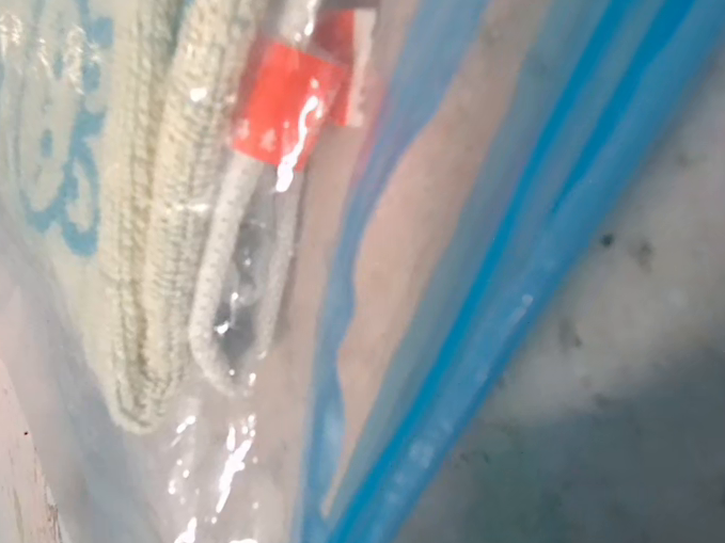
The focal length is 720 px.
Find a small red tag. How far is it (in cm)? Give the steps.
Position in the image: (296, 83)
Edge pixels: (268, 165), (306, 52)
Size in the image = √((306 - 268)² + (165 - 52)²) = 119 px
Actual size ≈ 1.7 cm
Distance from the camera = focal length × actual size / size in the image = 720 × 1.7 / 119 = 10.3 cm
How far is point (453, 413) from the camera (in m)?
0.10
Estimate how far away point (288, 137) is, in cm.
10.8
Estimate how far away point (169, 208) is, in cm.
12.7
